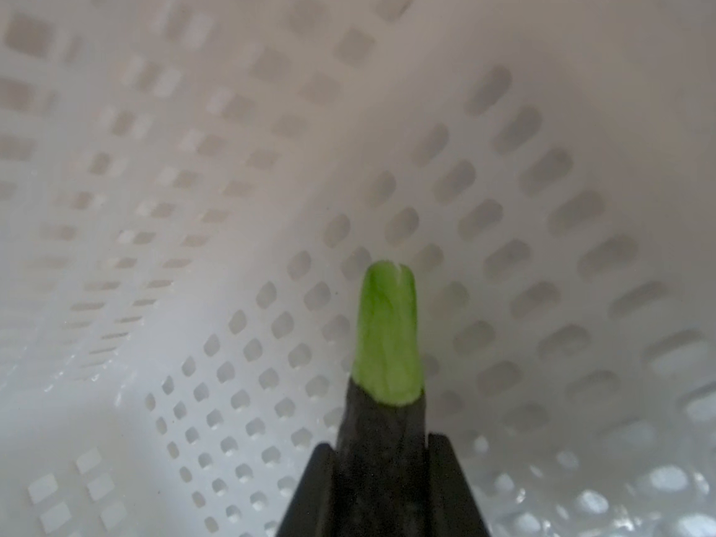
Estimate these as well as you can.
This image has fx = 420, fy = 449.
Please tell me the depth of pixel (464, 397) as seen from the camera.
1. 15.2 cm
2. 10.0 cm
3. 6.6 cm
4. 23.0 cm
2
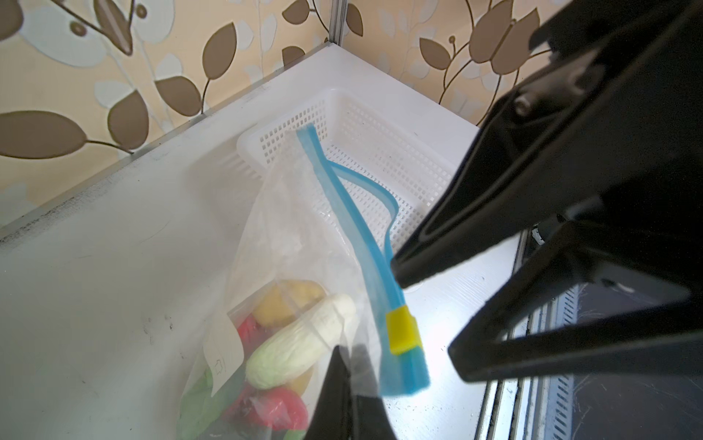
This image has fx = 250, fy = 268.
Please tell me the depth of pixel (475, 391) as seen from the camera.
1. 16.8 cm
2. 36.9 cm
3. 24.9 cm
2
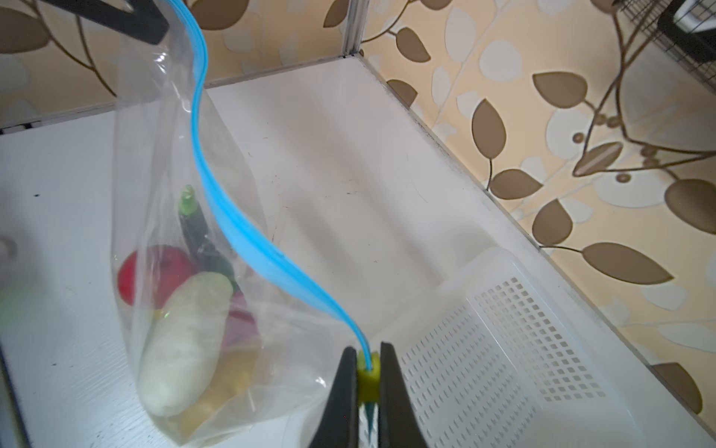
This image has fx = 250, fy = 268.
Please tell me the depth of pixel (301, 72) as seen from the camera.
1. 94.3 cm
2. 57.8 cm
2
